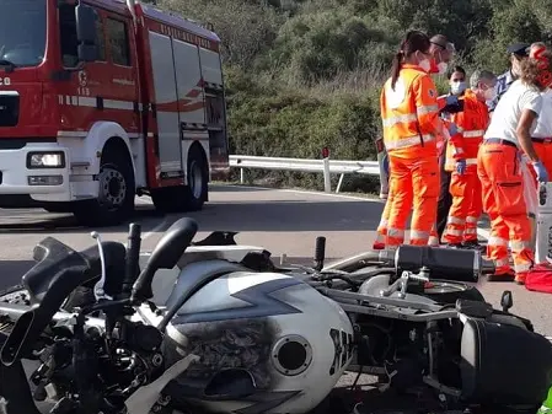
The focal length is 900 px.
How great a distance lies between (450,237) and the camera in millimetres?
8569

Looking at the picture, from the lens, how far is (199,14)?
38004 millimetres

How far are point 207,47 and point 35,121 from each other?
19.7 feet

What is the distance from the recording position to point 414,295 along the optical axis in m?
4.05

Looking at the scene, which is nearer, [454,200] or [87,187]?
[454,200]

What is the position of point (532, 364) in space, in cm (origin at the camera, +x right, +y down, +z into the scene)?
(105, 64, 366)

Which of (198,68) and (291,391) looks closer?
(291,391)

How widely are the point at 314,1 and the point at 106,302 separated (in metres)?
43.1

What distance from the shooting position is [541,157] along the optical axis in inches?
288

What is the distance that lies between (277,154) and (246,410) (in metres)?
20.2

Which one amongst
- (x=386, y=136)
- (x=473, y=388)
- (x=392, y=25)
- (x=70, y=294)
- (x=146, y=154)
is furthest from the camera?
(x=392, y=25)

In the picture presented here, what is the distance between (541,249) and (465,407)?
151 inches

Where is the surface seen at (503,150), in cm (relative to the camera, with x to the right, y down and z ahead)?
(181, -45, 711)

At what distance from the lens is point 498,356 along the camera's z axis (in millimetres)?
3598

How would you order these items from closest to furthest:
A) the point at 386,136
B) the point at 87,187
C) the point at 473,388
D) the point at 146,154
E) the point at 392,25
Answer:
the point at 473,388
the point at 386,136
the point at 87,187
the point at 146,154
the point at 392,25

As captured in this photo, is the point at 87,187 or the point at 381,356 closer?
the point at 381,356

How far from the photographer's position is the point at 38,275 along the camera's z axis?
3048 millimetres

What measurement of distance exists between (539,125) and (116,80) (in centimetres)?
606

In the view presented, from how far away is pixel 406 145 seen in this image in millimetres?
7243

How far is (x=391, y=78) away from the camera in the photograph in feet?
24.3

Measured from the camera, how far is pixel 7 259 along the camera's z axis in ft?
28.1

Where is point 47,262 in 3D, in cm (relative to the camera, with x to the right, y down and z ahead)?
(-80, 19, 314)

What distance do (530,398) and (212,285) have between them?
141cm
